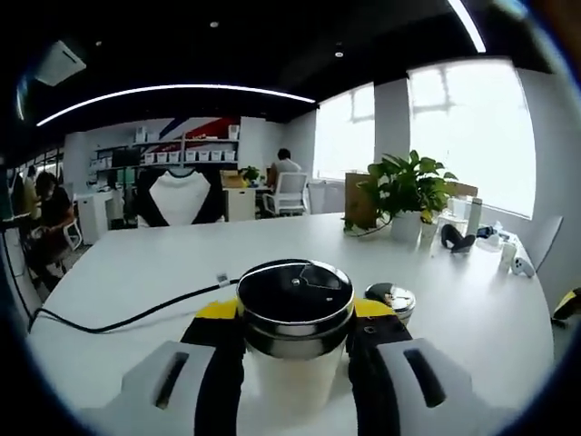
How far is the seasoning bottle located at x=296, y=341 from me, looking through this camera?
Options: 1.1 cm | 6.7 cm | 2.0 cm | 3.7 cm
6.7 cm
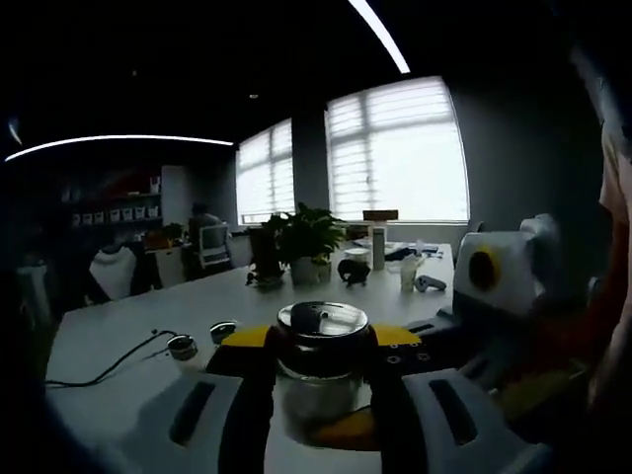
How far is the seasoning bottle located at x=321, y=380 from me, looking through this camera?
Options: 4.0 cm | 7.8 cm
7.8 cm
